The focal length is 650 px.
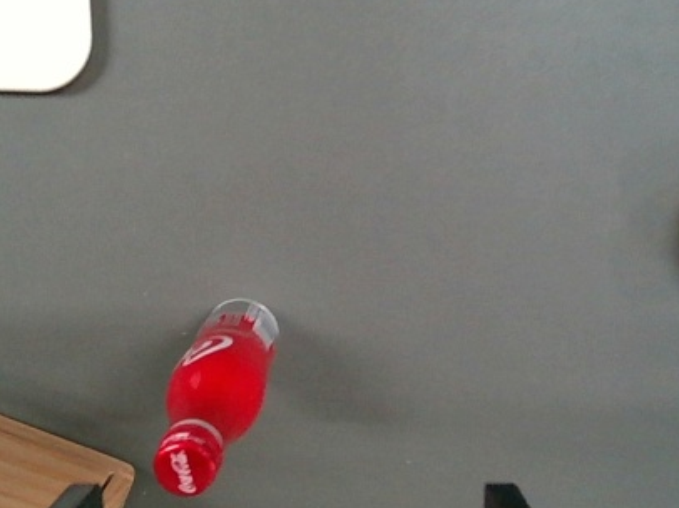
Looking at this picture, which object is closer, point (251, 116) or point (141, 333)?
point (251, 116)

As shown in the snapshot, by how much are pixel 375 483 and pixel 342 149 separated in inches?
9.92

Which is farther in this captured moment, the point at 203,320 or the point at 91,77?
the point at 203,320

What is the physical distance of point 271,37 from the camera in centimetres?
41.7

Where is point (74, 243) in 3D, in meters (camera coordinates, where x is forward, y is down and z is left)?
(0.439, -0.007, 0.183)

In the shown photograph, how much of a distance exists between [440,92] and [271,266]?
16.3 cm

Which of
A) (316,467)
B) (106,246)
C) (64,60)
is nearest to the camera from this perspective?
(64,60)

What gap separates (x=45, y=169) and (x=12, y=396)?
0.170 metres

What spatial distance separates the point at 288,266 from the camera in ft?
1.471

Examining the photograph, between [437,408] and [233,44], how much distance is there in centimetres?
29.2

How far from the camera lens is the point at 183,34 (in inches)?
16.33

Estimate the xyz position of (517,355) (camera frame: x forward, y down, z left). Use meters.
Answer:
(0.468, 0.074, -0.129)

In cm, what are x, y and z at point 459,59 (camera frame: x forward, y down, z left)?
(42.5, -12.7, -7.8)

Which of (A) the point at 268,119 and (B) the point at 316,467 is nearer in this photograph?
(A) the point at 268,119

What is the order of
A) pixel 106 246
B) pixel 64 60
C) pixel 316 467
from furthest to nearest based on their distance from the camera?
1. pixel 316 467
2. pixel 106 246
3. pixel 64 60

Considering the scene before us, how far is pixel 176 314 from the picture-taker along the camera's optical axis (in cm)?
45.3

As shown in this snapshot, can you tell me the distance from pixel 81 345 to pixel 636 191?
40.4cm

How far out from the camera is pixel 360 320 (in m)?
0.459

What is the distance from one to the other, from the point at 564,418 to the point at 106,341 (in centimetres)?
34.1

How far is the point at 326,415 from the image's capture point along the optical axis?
472 millimetres

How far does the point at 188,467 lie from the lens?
0.917ft

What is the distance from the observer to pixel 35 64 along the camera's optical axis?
410mm

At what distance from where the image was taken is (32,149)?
426 millimetres
